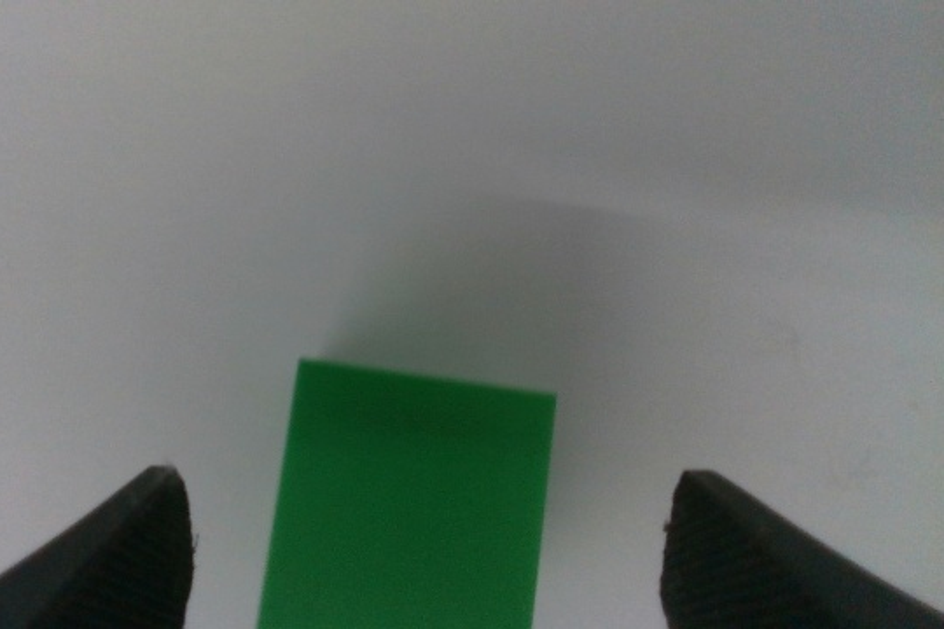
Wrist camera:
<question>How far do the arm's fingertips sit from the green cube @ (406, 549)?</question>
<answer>2.4 cm</answer>
